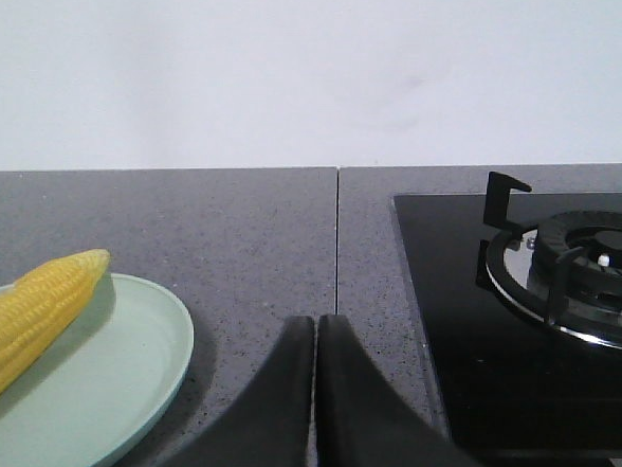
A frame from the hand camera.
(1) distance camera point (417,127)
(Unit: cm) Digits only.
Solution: 63.8
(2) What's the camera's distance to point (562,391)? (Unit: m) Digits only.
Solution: 0.302
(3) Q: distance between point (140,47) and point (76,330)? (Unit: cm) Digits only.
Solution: 37.5
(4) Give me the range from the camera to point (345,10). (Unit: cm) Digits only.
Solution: 57.7
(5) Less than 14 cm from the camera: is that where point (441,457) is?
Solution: yes
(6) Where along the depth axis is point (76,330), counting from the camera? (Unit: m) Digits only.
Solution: 0.356
